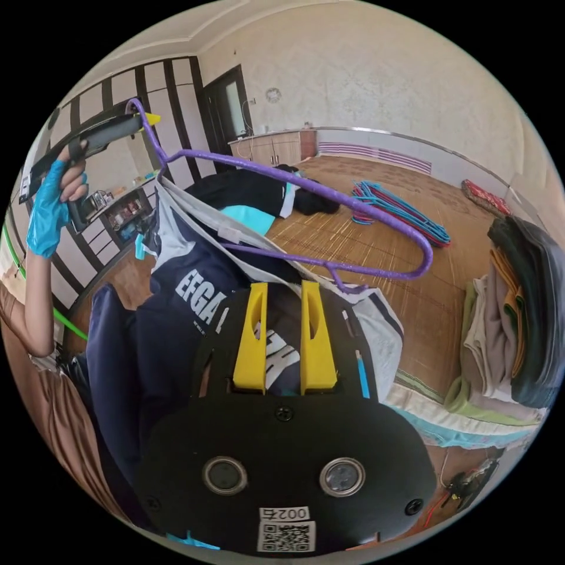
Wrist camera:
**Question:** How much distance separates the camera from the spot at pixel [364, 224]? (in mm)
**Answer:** 564

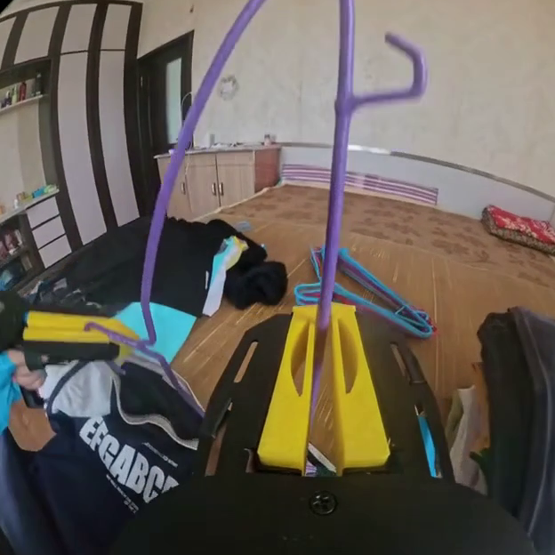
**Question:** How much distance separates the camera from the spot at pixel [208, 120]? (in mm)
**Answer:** 2746

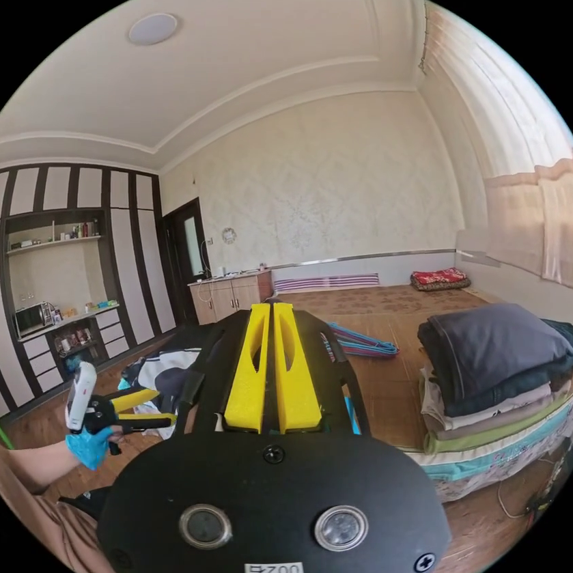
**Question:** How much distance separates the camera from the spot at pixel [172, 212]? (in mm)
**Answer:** 3628

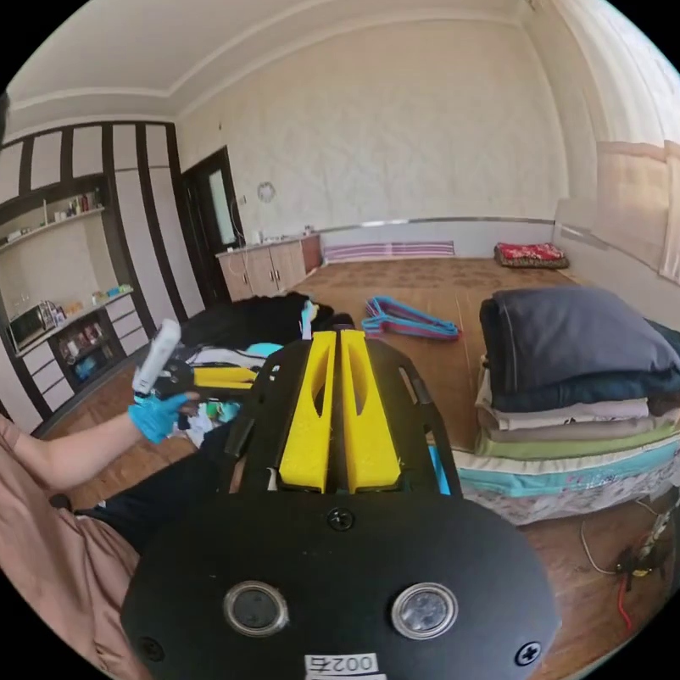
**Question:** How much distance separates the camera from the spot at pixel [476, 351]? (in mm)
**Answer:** 827

